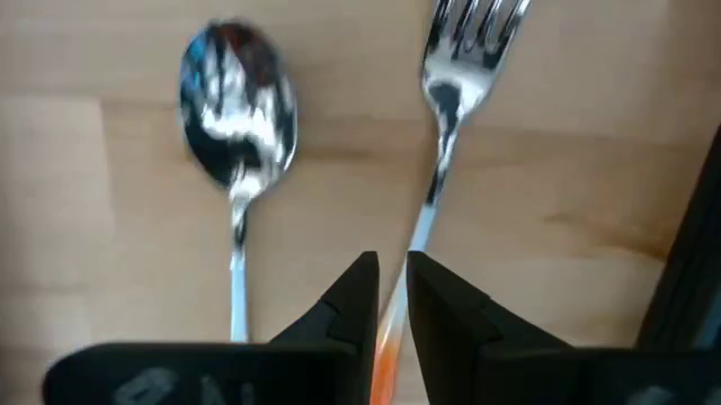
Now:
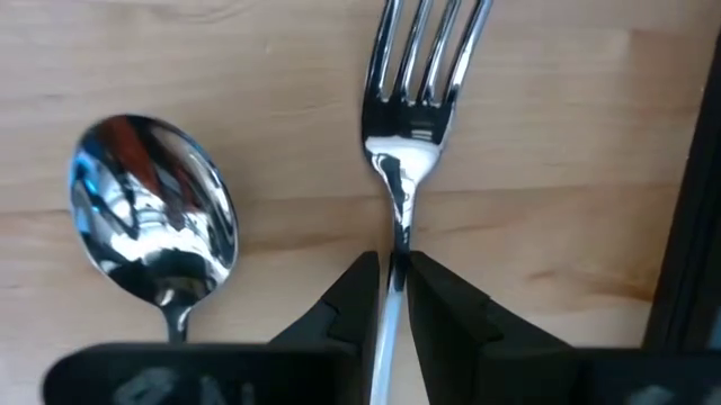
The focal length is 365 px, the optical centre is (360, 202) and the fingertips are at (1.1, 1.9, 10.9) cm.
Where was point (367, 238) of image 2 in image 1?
[412, 159]
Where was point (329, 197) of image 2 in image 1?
[383, 117]
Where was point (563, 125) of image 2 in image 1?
[599, 76]
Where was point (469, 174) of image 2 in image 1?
[508, 110]
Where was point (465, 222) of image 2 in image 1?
[499, 155]
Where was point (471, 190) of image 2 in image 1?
[508, 126]
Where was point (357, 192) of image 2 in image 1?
[408, 117]
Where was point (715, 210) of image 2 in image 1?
out of view
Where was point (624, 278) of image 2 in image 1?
[640, 234]
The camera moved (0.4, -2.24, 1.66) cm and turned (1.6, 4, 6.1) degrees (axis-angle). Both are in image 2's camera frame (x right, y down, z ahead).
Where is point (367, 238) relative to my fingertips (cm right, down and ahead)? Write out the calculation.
Match in image 1: (412, 159)
Lens distortion: small
Without the rotation = (412, 159) rotated by (-1.6, -4, -6.1) degrees = (382, 166)
Parallax in y = 166 - 238 = -72 px
Pixels from centre = 166 - 202 = -36 px
Depth = (focal length * move down - pixels from centre * move ahead) / parallax = (365 * (-2.24) - (-36) * 1.66) / (-72) = (-817.6 - (-59.76)) / (-72) = -757.84 / (-72) = 10.5 cm
Right of the camera = (x - centre x) * depth / focal length = (367 - 360) * 10.5 / 365 = 0.2 cm
Down from the camera = (y - centre y) * depth / focal length = (238 - 202) * 10.5 / 365 = 1.0 cm
Offset = (right, down, depth) - fingertips = (0.2, 1.0, 10.5) - (1.1, 1.9, 10.9) = (-0.9, -0.9, -0.4) cm
Between the fingers? yes
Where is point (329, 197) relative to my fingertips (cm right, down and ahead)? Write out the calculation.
Match in image 1: (383, 117)
Lens distortion: small
Without the rotation = (383, 117) rotated by (-1.6, -4, -6.1) degrees = (349, 127)
Parallax in y = 127 - 197 = -70 px
Pixels from centre = 127 - 202 = -75 px
Depth = (focal length * move down - pixels from centre * move ahead) / parallax = (365 * (-2.24) - (-75) * 1.66) / (-70) = (-817.6 - (-124.5)) / (-70) = -693.1 / (-70) = 9.9 cm
Right of the camera = (x - centre x) * depth / focal length = (329 - 360) * 9.9 / 365 = -0.8 cm
Down from the camera = (y - centre y) * depth / focal length = (197 - 202) * 9.9 / 365 = -0.1 cm
Offset = (right, down, depth) - fingertips = (-0.8, -0.1, 9.9) - (1.1, 1.9, 10.9) = (-1.9, -2.0, -1.0) cm
Between the fingers? no
